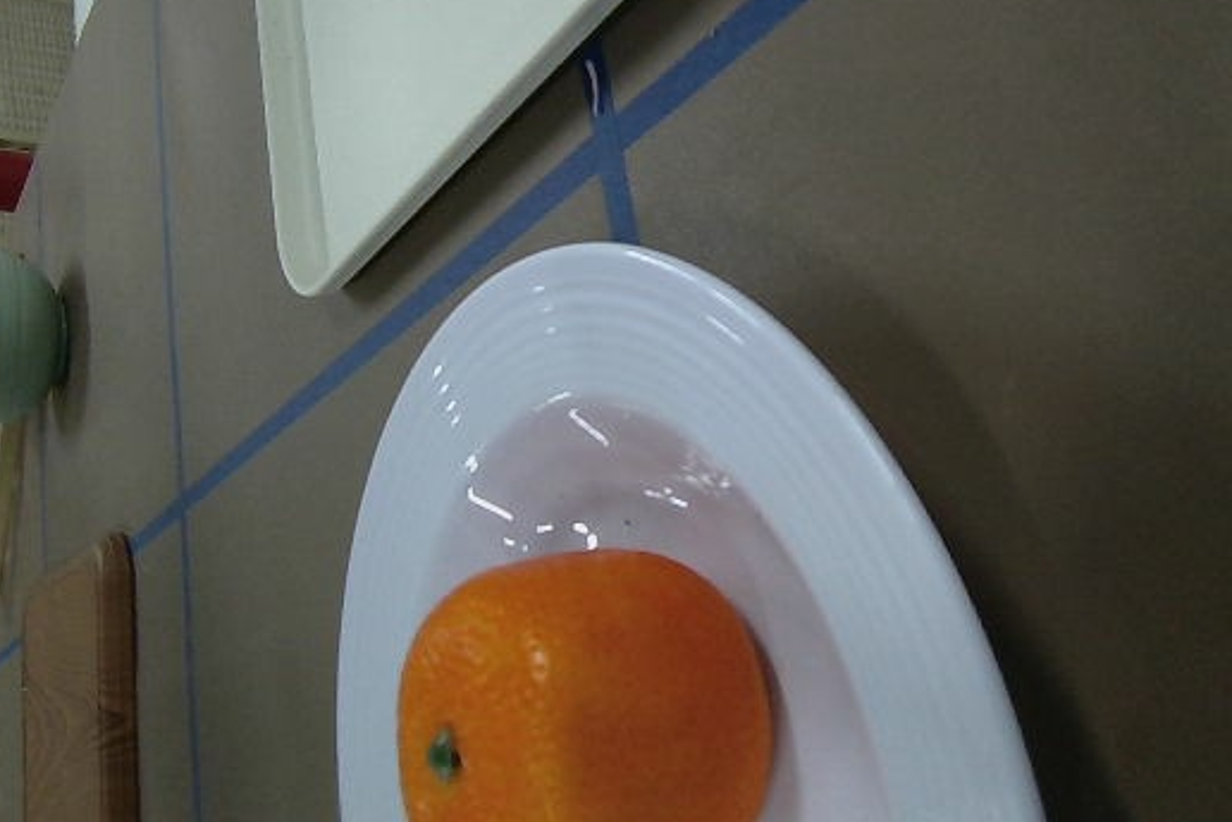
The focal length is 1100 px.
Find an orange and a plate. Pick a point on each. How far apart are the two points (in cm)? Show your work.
Orange: pixel (588, 708), depth ≈ 17.9 cm
Plate: pixel (605, 400), depth ≈ 21.4 cm
Difference in the image plane ≈ 4.8 cm
Depth difference = 21.4 - 17.9 = 3.5 cm
Total distance = √(difference in the image plane² + depth difference²) = √(4.8² + 3.5²) = 5.9 cm
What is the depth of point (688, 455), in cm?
20.2
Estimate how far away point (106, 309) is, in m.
0.712
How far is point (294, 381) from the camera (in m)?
0.436
